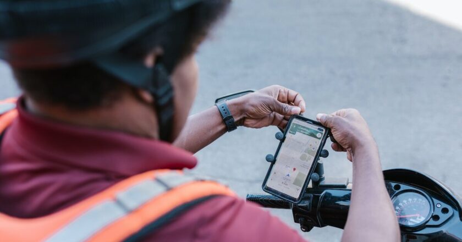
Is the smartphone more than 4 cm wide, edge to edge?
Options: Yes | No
Yes
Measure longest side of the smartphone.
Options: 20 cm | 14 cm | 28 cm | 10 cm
14 cm
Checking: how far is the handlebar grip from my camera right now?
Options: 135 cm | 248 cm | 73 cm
135 cm
